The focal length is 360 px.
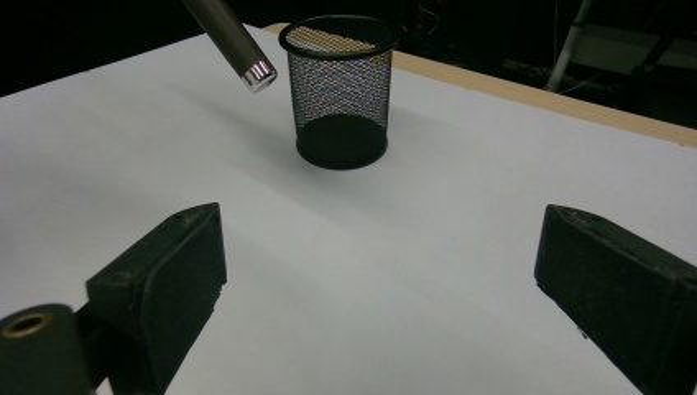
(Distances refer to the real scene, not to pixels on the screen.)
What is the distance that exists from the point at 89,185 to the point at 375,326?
0.840 feet

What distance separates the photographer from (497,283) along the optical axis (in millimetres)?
218

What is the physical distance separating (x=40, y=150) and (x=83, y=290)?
0.620ft

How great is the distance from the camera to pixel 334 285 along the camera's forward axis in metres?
0.22

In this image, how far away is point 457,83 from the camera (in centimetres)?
45.7

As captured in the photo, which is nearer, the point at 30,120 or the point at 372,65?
the point at 372,65

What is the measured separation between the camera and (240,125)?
35.2 centimetres

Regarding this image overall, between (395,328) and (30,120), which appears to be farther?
(30,120)

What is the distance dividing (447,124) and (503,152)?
6.2 centimetres

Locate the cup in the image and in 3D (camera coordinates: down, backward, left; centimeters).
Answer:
(339, 91), at (-7.5, -25.3, 0.6)

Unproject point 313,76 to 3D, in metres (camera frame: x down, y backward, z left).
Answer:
(-0.084, -0.248, 0.024)

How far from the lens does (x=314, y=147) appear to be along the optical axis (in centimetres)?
29.3

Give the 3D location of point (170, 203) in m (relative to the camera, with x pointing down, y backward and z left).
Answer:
(0.005, -0.272, 0.135)

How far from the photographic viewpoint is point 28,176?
297mm

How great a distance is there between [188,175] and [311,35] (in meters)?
0.15

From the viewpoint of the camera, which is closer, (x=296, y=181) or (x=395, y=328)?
(x=395, y=328)

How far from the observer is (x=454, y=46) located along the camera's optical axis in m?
1.75

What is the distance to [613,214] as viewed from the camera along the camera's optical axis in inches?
10.19
